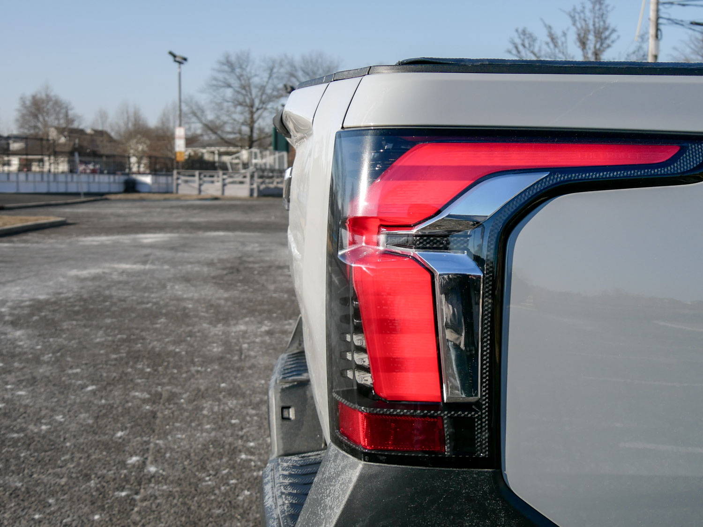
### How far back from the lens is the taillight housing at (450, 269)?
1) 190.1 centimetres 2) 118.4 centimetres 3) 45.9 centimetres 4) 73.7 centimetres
2) 118.4 centimetres

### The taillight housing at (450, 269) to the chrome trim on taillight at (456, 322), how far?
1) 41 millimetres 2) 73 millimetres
2) 73 millimetres

